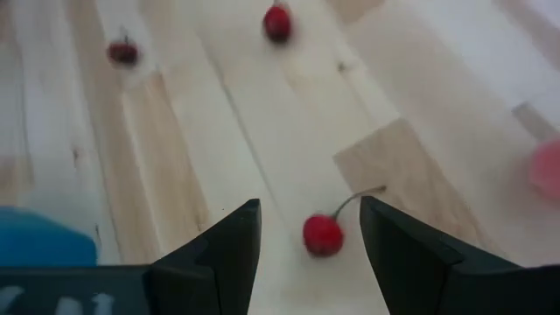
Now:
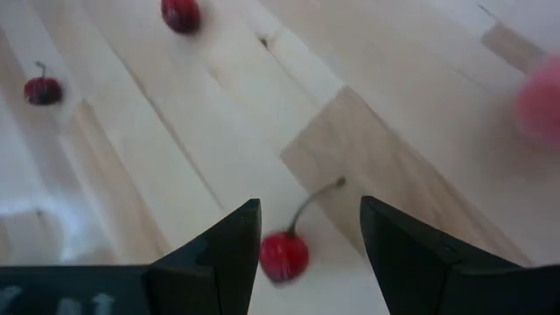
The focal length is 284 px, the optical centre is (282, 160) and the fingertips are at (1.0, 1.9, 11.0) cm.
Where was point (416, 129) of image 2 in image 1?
[450, 162]
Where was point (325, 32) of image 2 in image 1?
[392, 74]
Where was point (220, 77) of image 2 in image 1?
[295, 85]
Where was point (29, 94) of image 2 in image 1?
[113, 52]
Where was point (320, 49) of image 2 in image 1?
[386, 85]
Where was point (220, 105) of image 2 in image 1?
[289, 107]
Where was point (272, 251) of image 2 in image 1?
[315, 230]
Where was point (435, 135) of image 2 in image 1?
[464, 170]
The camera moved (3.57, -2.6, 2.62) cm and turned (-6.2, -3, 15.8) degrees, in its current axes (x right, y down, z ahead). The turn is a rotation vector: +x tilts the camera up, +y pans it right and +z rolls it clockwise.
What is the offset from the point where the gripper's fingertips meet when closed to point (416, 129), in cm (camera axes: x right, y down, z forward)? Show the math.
In image 1: (450, 162)
Lens distortion: small
Corrected for the turn = (450, 162) rotated by (6.2, 3, -15.8) degrees = (463, 81)
Disparity in y = 81 - 129 = -48 px
Pixels from centre = 81 - 160 = -79 px
Depth = (focal length * move down - pixels from centre * move ahead) / disparity = (284 * (-2.6) - (-79) * 2.62) / (-48) = (-738.4 - (-206.98)) / (-48) = -531.42 / (-48) = 11.1 cm
Right of the camera = (x - centre x) * depth / focal length = (416 - 282) * 11.1 / 284 = 5.2 cm
Down from the camera = (y - centre y) * depth / focal length = (129 - 160) * 11.1 / 284 = -1.2 cm
Offset = (right, down, depth) - fingertips = (5.2, -1.2, 11.1) - (1.0, 1.9, 11.0) = (4.2, -3.1, 0.1) cm
Would the fingertips close on that exact spot? no
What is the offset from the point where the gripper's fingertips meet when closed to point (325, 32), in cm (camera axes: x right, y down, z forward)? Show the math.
In image 1: (392, 74)
Lens distortion: small
Corrected for the turn = (392, 74) rotated by (6.2, 3, -15.8) degrees = (381, 6)
Disparity in x = 381 - 325 = 56 px
Pixels from centre = 381 - 282 = 99 px
Depth = (focal length * move right - pixels from centre * move ahead) / disparity = (284 * 3.57 - 99 * 2.62) / 56 = (1013.88 - 259.38) / 56 = 754.5 / 56 = 13.5 cm
Right of the camera = (x - centre x) * depth / focal length = (325 - 282) * 13.5 / 284 = 2.0 cm
Down from the camera = (y - centre y) * depth / focal length = (32 - 160) * 13.5 / 284 = -6.1 cm
Offset = (right, down, depth) - fingertips = (2.0, -6.1, 13.5) - (1.0, 1.9, 11.0) = (1.0, -8.0, 2.5) cm
Would the fingertips close on that exact spot? no
